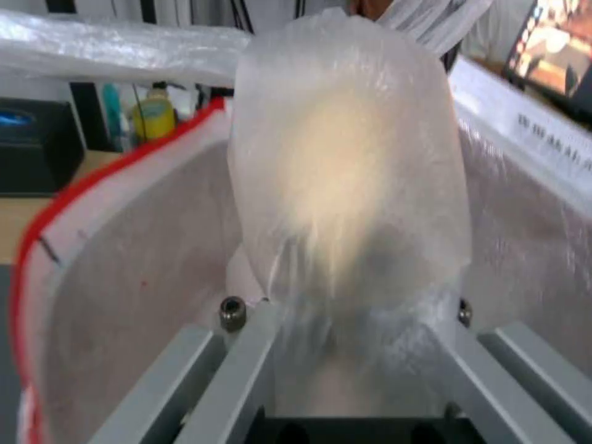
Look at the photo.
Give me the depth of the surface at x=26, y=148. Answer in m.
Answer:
Approx. 0.525 m
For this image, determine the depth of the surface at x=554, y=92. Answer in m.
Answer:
Approx. 1.023 m
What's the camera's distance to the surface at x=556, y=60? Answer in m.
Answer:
Approx. 1.005 m
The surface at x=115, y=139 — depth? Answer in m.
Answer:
Approx. 0.853 m
